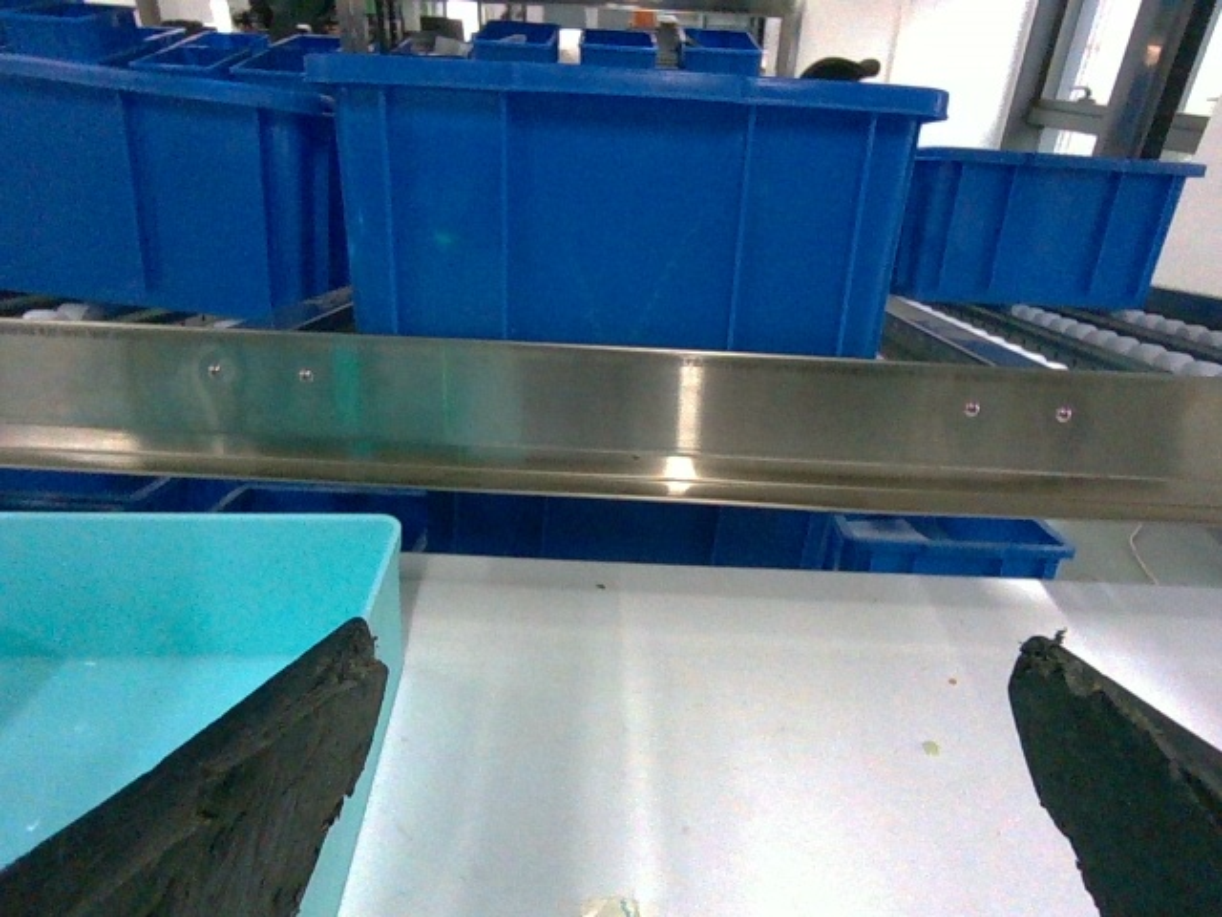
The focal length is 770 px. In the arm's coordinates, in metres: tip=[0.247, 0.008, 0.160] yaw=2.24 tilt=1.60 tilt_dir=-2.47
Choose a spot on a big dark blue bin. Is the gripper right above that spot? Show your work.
Big dark blue bin: at (611, 201)
Where the gripper would land: below the picture
Gap right in the picture ≈ -0.024 m
Gap up in the picture ≈ 0.385 m
Picture right, in the arm's axes = (cos(yaw), sin(yaw)) = (cos(2.24), sin(2.24)) = (-0.620, 0.784)
Picture up, in the arm's axes = (-sin(yaw), cos(yaw)) = (-0.784, -0.620)
Move = gap right * picture right + gap up * picture up = -0.024 * (-0.620, 0.784) + 0.385 * (-0.784, -0.620) = (-0.287, -0.258) m
Goal = tip + move = (0.247, 0.008) + (-0.287, -0.258) = (-0.040, -0.250) m
Distance to move = sqrt((-0.287)^2 + (-0.258)^2) = 0.386 m
Lined up (within 0.02 m)? 0.386 >= 0.02, so no
